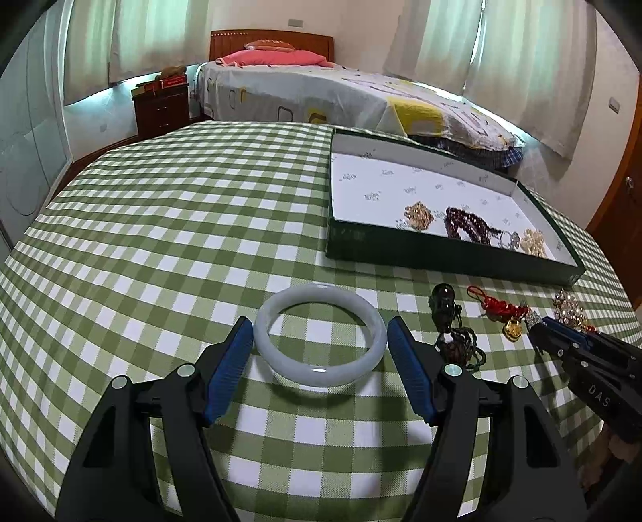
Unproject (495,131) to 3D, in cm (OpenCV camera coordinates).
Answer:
(92.7, -68.0, 94.2)

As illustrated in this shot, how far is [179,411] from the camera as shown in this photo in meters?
0.053

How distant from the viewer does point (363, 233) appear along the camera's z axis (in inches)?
6.20

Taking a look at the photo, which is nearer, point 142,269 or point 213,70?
point 142,269

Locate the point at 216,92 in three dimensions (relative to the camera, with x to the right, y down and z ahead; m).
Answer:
(-0.650, -1.033, 1.181)

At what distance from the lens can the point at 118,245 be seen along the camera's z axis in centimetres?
16.1

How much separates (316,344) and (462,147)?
33.94 inches

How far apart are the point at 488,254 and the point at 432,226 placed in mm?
71

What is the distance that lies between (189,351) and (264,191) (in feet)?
0.546

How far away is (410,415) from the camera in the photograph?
10.6cm

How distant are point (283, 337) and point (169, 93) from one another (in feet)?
6.750

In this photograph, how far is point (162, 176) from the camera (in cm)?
24.2

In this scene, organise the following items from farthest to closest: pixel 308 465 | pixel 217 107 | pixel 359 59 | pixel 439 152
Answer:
pixel 359 59
pixel 217 107
pixel 439 152
pixel 308 465

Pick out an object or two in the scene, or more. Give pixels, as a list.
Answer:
- pale jade bangle [321, 371]

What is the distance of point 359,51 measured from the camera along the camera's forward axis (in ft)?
6.060

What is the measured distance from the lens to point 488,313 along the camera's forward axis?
0.159 m

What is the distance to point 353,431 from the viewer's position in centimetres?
10.0

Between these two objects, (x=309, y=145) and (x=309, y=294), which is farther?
(x=309, y=145)
